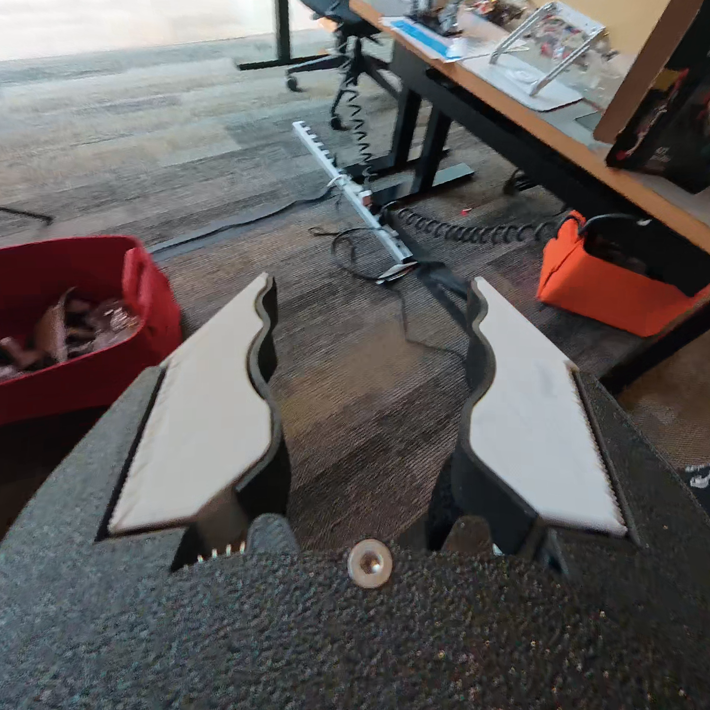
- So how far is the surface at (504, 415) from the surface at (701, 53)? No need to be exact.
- 0.72 meters
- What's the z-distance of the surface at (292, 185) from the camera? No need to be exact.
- 1.50 meters
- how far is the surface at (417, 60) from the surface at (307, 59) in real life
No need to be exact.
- 1.51 meters
